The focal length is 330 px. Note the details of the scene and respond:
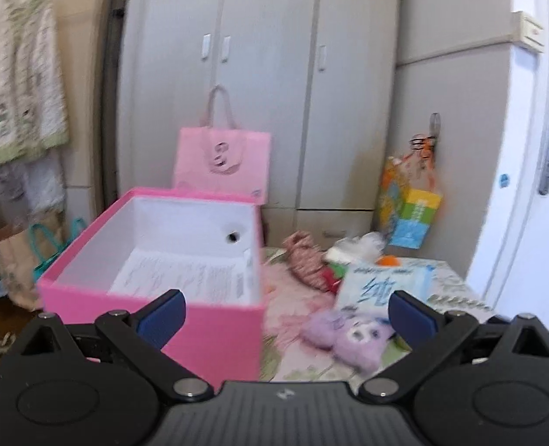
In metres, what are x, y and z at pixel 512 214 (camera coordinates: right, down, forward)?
(0.617, -0.020, 0.680)

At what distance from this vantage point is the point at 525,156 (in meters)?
0.626

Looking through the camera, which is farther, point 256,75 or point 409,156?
point 256,75

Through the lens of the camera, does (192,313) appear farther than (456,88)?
No

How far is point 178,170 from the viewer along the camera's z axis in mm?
1057

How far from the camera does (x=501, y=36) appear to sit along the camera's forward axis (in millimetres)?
560

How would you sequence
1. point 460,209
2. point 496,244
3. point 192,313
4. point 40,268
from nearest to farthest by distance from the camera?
point 192,313, point 496,244, point 460,209, point 40,268

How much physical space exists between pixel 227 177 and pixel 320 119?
430 mm

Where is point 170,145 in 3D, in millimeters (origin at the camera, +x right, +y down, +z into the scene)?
(-383, -286, 1136)

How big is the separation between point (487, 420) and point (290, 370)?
0.309 meters

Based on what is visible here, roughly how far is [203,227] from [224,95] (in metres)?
0.747

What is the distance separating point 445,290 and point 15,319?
1625 millimetres

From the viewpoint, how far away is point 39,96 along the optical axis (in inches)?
35.93

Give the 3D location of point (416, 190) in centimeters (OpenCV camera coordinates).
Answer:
(40.5, -9.1, 86.4)

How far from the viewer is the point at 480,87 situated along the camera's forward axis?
0.688 metres

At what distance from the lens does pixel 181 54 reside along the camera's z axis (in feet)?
3.350

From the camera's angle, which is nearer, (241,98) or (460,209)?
(460,209)

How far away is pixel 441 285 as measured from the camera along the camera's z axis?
1.712ft

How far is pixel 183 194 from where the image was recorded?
0.512 metres

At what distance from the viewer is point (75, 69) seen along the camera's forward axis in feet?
3.427

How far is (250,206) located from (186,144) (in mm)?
669

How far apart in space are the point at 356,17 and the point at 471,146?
70.4 cm

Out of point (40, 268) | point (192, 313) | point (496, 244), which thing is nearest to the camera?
point (192, 313)
